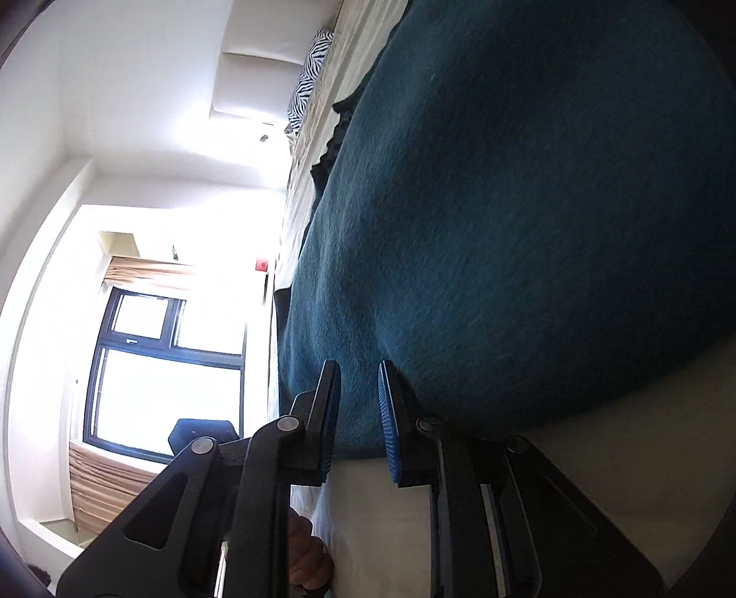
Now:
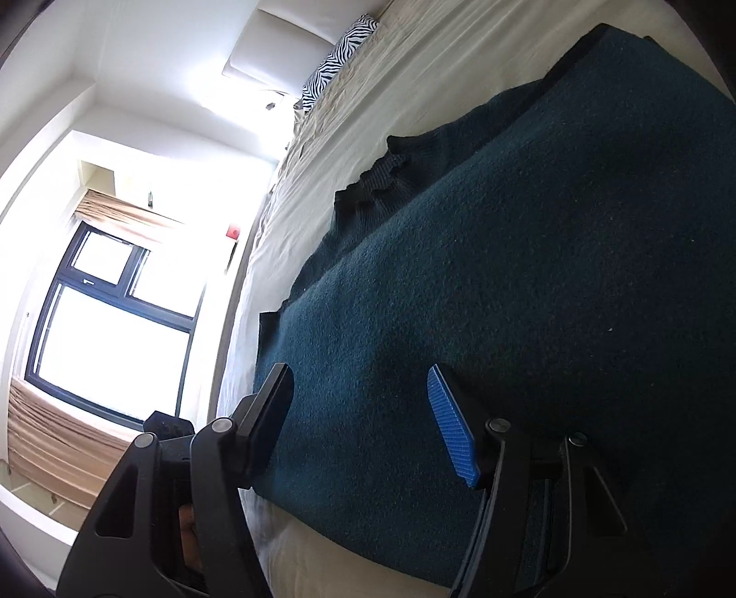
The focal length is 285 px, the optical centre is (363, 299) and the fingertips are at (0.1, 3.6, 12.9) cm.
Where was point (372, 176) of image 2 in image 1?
[334, 141]
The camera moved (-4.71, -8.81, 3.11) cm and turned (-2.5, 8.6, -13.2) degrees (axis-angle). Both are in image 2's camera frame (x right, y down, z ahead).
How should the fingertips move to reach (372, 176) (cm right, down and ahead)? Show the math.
Match in image 1: (334, 141)
Lens distortion: too large to triangulate
Estimated depth ~ 26.6 cm
Right of the camera ~ 0.9 cm
Down from the camera ~ -12.2 cm
From the fingertips = (right, down, depth) - fingertips = (0.9, -12.2, 26.6) - (0.1, 3.6, 12.9) = (0.8, -15.8, 13.7) cm
Between the fingers? no
